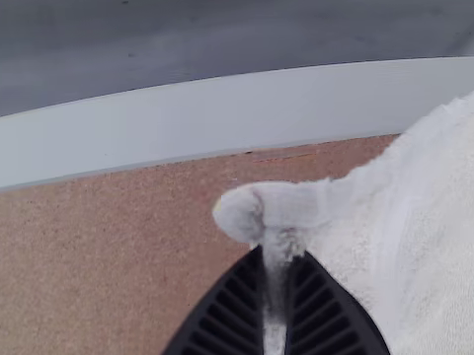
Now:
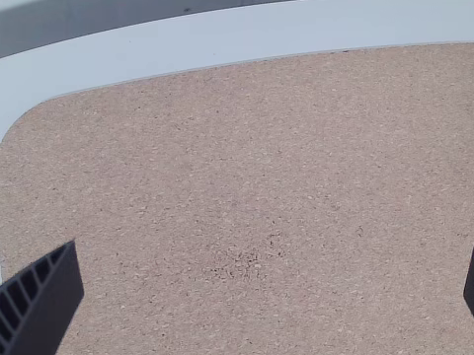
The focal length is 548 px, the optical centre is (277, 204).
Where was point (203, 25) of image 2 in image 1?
[98, 114]
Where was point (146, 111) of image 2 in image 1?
[36, 225]
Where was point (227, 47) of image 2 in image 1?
[120, 146]
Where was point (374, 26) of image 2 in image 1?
[288, 115]
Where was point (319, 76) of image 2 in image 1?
[214, 186]
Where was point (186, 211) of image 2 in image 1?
[73, 338]
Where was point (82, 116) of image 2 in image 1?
out of view
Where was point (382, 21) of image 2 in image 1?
[298, 107]
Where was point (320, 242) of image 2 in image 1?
out of view
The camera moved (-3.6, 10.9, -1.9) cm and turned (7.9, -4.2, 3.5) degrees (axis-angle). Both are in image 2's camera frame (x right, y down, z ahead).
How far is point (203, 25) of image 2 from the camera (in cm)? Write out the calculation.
In image 1: (98, 114)
Lens distortion: too large to triangulate
Depth by eye ≈ 32.5 cm
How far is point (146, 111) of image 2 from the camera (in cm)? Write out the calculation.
In image 1: (36, 225)
Lens distortion: too large to triangulate
Depth by eye ≈ 29.5 cm
